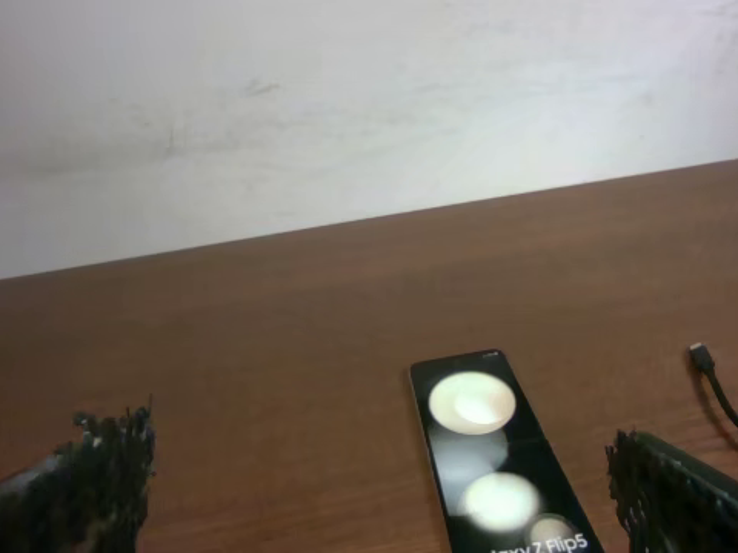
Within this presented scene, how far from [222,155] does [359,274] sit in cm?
22.2

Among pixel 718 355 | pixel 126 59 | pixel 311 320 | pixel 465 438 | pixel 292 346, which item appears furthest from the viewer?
pixel 126 59

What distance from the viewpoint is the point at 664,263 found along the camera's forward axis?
44.5 centimetres

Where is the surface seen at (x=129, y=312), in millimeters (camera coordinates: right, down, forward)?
(-240, 36, 512)

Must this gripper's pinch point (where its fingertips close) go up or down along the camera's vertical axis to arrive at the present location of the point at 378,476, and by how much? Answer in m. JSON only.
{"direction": "down", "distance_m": 0.085}

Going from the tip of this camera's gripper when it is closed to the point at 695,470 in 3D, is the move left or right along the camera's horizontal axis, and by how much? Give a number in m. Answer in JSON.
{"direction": "right", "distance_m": 0.048}

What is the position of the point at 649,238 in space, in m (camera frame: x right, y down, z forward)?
(0.282, -0.038, 0.487)

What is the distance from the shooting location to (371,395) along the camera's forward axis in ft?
1.165

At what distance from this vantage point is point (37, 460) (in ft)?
1.147

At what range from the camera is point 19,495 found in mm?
68

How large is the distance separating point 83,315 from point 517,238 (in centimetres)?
45.6

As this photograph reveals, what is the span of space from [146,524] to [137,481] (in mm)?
233

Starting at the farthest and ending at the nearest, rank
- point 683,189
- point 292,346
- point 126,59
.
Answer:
point 683,189
point 126,59
point 292,346

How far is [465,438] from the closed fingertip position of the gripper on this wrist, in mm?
224

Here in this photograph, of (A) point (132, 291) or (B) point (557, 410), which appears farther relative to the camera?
(A) point (132, 291)

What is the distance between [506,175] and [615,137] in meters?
0.144

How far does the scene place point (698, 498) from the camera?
0.072 m

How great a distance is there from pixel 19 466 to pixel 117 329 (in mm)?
160

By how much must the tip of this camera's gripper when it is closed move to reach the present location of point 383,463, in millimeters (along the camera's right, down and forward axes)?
(6, 80, 207)

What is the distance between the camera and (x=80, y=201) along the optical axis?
23.43 inches

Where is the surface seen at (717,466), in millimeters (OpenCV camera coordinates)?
(192, 104, 263)

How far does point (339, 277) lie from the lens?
1.683 feet

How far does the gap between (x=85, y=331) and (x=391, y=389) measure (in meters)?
0.320

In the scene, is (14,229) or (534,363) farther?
(14,229)

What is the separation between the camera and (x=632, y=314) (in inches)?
15.36

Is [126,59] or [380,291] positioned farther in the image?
[126,59]

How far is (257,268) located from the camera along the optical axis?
0.556m
